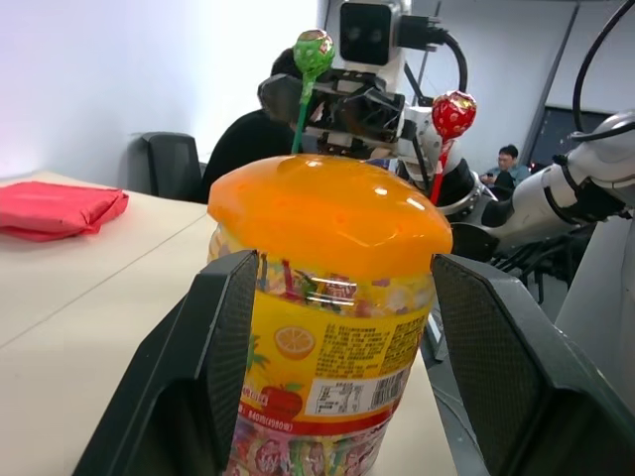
What's the depth to the surface at x=255, y=192?
[A] 0.303m [B] 0.205m
B
Between the surface at x=327, y=327 and the surface at x=61, y=306, what's closest to the camera?
[A] the surface at x=61, y=306 [B] the surface at x=327, y=327
B
What is the distance between the camera and the surface at x=213, y=348?
[A] 0.225m [B] 0.121m [C] 0.065m [D] 0.418m
C
How far back from the lens is the surface at x=428, y=202?
[A] 0.056m [B] 0.109m [C] 0.214m [D] 0.420m
C
The surface at x=298, y=447 is how far from the camera?
[A] 0.384m [B] 0.069m [C] 0.217m [D] 0.122m
C
How far back from the lens is the surface at x=124, y=279?
[A] 0.937m [B] 0.470m [C] 0.236m [D] 0.118m
B
